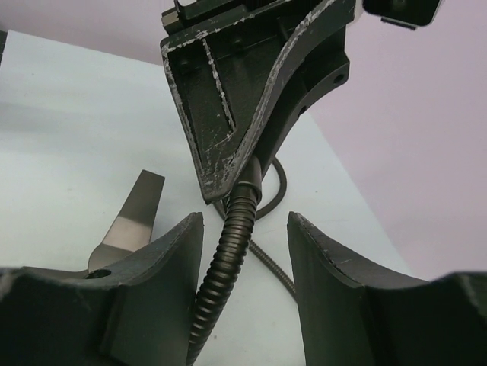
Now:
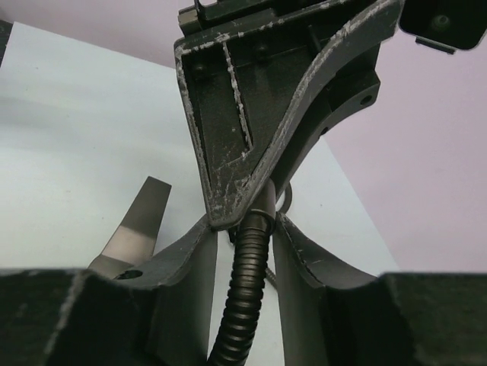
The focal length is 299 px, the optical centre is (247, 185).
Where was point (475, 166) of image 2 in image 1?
[464, 145]
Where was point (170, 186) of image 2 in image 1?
[163, 178]
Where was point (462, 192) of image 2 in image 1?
[452, 171]
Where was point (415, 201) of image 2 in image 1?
[409, 183]
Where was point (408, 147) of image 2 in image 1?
[399, 130]
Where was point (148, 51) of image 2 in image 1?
[140, 51]
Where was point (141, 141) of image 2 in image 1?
[137, 138]
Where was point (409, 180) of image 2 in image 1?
[402, 162]
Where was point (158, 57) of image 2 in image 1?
[150, 57]
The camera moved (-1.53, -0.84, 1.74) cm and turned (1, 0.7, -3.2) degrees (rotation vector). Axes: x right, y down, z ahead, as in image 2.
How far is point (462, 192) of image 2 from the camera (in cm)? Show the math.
Same point in image 1: (452, 171)
Lens distortion: small
With the camera's turn undone = (452, 171) rotated by (-1, -0.7, 3.2) degrees = (447, 188)
Shift in x = 447 - 462 = -15 px
Pixels from centre = 447 - 247 = 200 px
Depth = (focal length * move right - pixels from centre * move ahead) / shift = (299 * (-1.53) - 200 * 1.74) / (-15) = (-457.47 - 348) / (-15) = -805.47 / (-15) = 53.7 cm
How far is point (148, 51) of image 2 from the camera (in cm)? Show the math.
Same point in image 1: (140, 51)
Lens distortion: small
With the camera's turn undone = (140, 51) rotated by (-1, -0.7, 3.2) degrees = (144, 51)
Shift in x = 144 - 148 = -4 px, too small to triangulate
Depth by eye ≈ 66.4 cm
